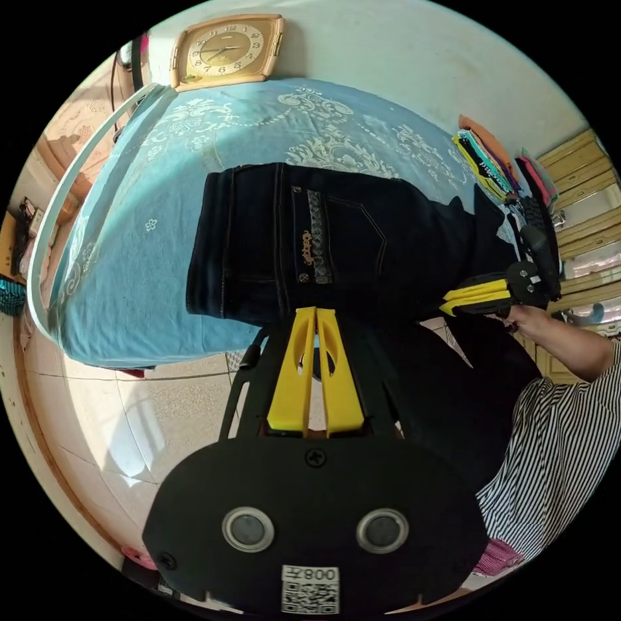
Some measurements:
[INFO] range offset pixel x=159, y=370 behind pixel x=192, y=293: 0.531 m
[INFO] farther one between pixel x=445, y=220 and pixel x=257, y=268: Pixel x=445, y=220
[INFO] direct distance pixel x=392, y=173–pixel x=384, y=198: 0.189 m
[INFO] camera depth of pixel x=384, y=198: 0.325 m
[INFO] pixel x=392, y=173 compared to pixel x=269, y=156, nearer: Pixel x=269, y=156
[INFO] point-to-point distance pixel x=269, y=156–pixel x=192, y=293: 0.347 m
